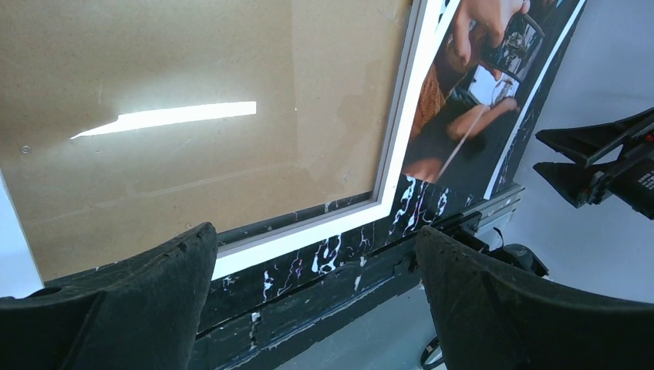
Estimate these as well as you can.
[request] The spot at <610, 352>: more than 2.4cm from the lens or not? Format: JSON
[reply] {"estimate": true}
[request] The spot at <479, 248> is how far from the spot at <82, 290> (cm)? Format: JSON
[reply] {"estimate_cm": 59.2}
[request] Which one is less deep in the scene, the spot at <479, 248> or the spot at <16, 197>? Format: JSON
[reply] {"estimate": "spot at <16, 197>"}
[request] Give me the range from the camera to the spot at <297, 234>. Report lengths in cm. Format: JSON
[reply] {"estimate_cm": 31.5}
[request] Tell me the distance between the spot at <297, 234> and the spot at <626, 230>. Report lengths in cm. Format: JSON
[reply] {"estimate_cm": 69.3}
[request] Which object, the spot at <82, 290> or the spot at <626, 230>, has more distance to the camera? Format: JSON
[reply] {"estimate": "spot at <626, 230>"}
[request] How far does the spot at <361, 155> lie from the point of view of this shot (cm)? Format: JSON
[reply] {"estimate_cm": 34.5}
